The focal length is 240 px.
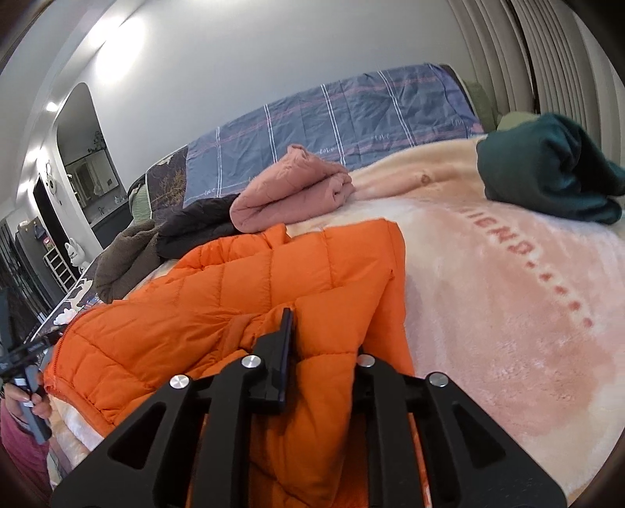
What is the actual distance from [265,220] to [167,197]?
1.219 m

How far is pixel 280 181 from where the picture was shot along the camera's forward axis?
43.8 centimetres

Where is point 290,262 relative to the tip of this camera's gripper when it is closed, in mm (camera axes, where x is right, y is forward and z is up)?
(-18, 71, 32)

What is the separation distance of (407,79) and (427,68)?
15.0cm

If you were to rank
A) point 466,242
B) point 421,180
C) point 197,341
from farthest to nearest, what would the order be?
point 421,180, point 466,242, point 197,341

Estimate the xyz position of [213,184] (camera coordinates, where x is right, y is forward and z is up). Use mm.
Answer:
(-510, 1152, 376)

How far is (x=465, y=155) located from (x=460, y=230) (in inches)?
17.95

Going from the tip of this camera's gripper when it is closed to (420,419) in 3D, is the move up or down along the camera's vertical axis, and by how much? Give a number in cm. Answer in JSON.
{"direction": "down", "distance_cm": 2.1}

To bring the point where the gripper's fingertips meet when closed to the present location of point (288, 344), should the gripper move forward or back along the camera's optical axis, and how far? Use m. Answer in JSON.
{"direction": "back", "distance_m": 0.036}

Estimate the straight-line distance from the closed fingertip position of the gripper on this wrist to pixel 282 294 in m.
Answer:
0.060

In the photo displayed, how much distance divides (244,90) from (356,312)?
57.37 inches

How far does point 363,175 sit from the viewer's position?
662mm

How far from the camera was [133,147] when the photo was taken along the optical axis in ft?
4.523

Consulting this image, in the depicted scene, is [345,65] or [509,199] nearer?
[509,199]

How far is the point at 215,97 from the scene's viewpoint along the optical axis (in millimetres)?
1144

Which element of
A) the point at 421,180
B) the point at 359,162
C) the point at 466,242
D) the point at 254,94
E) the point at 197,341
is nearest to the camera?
the point at 197,341

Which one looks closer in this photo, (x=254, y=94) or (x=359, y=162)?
(x=359, y=162)

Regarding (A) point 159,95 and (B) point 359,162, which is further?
(A) point 159,95

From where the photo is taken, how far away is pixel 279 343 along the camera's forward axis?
93mm

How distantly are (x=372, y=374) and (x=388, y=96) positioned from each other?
1.188 m

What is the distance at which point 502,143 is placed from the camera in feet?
0.847

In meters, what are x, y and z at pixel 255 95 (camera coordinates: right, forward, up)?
(-0.315, 1.120, 0.911)

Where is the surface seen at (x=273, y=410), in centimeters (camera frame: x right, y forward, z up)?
(-1.3, 6.8, -5.2)

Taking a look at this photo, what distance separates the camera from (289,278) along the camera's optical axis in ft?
0.622

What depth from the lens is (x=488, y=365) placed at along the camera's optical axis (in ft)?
0.405

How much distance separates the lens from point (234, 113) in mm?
1180

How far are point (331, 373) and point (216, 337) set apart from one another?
0.116m
